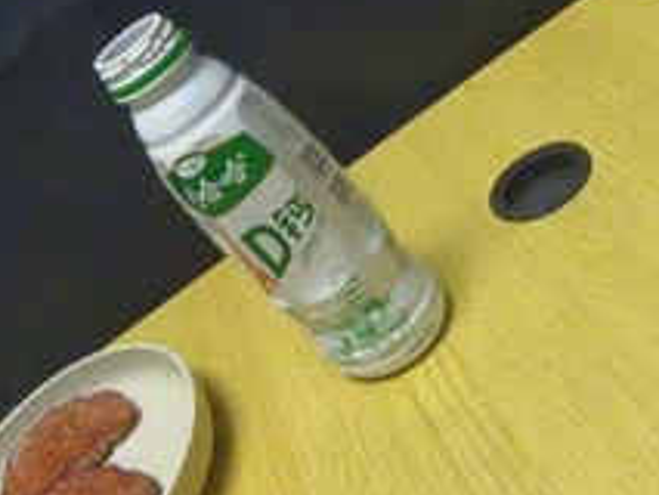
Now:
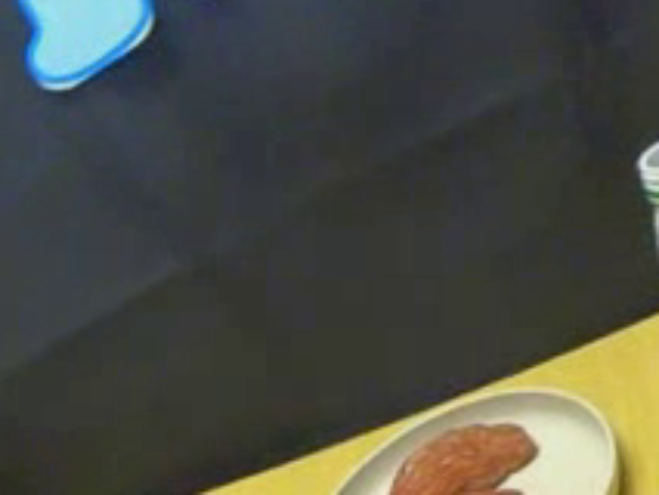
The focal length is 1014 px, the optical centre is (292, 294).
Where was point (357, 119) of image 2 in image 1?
out of view
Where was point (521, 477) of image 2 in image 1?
[122, 449]
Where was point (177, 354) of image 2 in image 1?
out of view
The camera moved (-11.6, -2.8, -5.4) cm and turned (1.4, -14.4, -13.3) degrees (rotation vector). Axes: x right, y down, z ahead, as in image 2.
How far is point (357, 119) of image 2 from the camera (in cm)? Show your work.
Match in image 1: out of view, so can't triangulate
Depth by eye ~ 70.1 cm
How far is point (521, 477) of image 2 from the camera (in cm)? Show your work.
Match in image 1: (122, 449)
Lens distortion: too large to triangulate
Depth by eye ~ 59.6 cm
